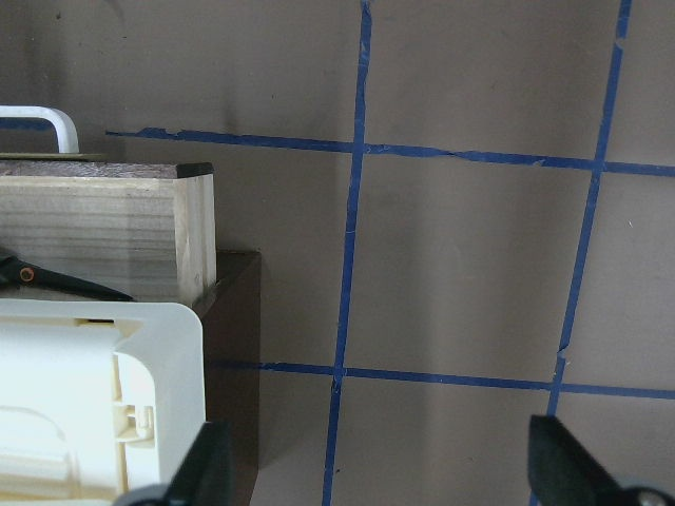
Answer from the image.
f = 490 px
Between the surface at [475, 328] and the surface at [131, 349], which is nearer the lens? Answer: The surface at [131, 349].
What's the distance between the surface at [609, 450] and the surface at [131, 349]? Answer: 21.4 inches.
Depth reading at the surface at [224, 105]? Answer: 18.6 inches.
What's the distance from my viewpoint to the surface at [220, 313]? Answer: 14.2 inches.
